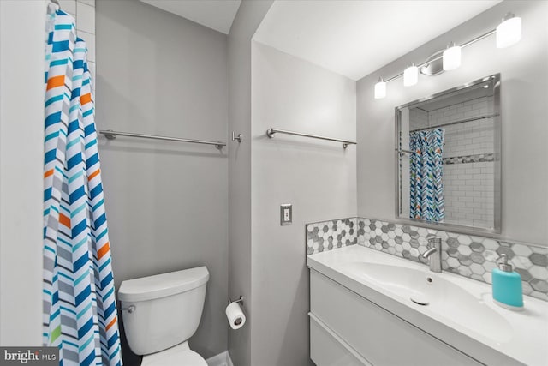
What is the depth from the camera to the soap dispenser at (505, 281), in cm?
75.9
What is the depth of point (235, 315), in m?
1.077
